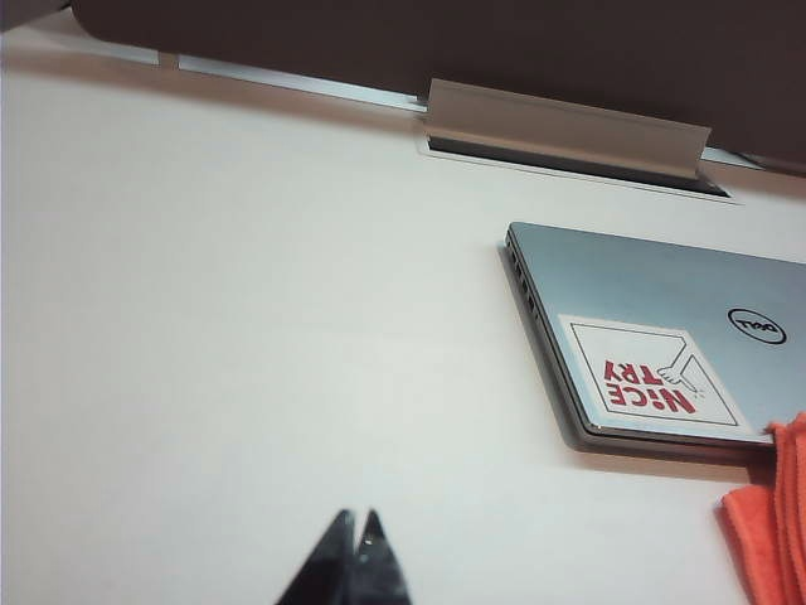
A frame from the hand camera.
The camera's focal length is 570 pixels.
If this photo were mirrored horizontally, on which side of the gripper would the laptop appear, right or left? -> left
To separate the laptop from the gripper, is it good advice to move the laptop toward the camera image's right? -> yes
